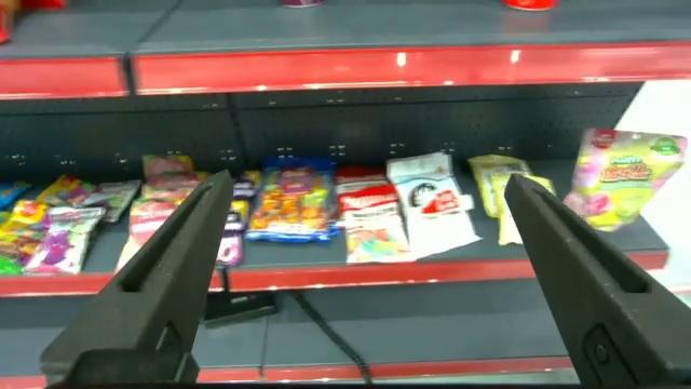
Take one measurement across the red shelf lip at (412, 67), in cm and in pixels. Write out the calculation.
True size ≈ 3.8 cm
Edges: (412, 48), (413, 85)
Size in the image = sqrt((413 - 412)^2 + (85 - 48)^2) = 37 px
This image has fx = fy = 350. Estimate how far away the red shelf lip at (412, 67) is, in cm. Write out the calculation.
Depth = focal length * true size / size in the image = 350 * 3.8 / 37 = 35.9 cm
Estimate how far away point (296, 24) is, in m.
0.42
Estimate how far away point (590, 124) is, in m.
0.81
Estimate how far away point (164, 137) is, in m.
0.78
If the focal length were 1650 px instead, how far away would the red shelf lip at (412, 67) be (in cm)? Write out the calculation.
Depth = focal length * true size / size in the image = 1650 * 3.8 / 37 = 169.5 cm
